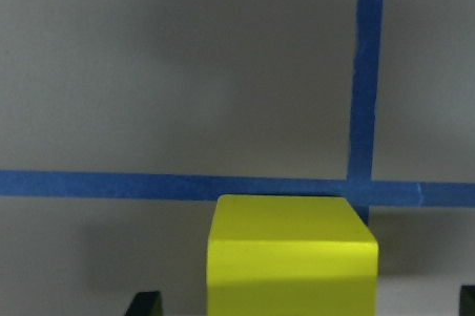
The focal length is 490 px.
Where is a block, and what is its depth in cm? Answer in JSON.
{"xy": [293, 260], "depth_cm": 14.1}
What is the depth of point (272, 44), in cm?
18.5
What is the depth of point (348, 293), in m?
0.14
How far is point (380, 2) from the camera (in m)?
0.18
